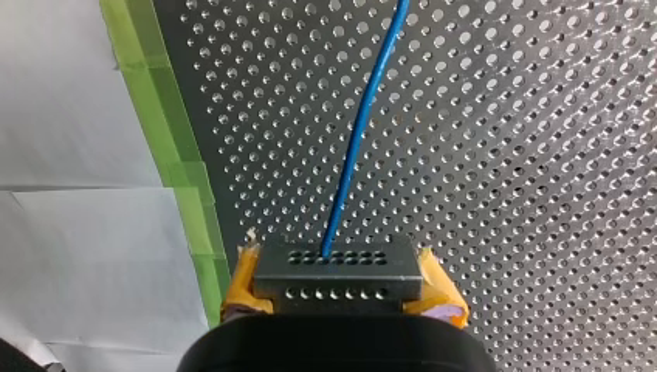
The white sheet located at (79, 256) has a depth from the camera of 55.5 centimeters.
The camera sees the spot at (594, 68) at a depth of 37.0 centimeters.
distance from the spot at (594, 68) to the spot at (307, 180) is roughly 26.0 centimeters
